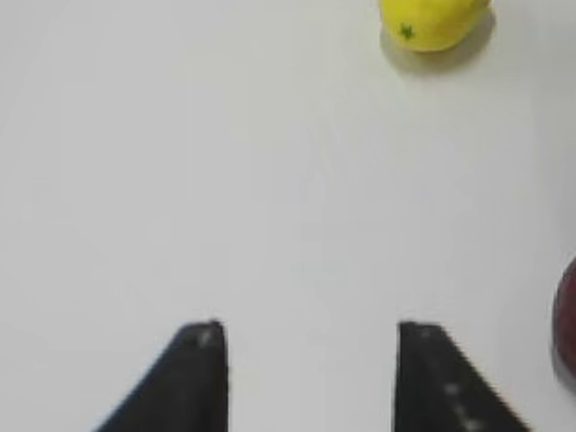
Operator: Can you estimate how far the point at column 388, row 290 is from the point at column 36, row 133 in cm? Format: JSON
Robot: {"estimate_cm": 20.6}
Operator: In this picture, how far from the camera is the point at column 388, row 290 in cm? Format: JSON
Robot: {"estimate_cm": 41.2}
Operator: Give the depth of the point at column 453, row 72 relative to the camera. Give it in cm. Format: JSON
Robot: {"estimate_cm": 49.4}
Operator: please estimate depth for the point at column 313, row 275
Give it in cm. Format: JSON
Robot: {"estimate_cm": 41.9}
Operator: is the point at column 36, row 133 further away than 110 cm from cam
Format: JSON
Robot: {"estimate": false}
Operator: Which is more close to camera, the point at column 313, row 19 or the point at column 431, row 272? Format: JSON
Robot: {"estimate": "point at column 431, row 272"}
Operator: Compute the depth of the point at column 86, row 300 in camera coordinates. Give it in cm. Format: JSON
Robot: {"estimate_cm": 41.9}
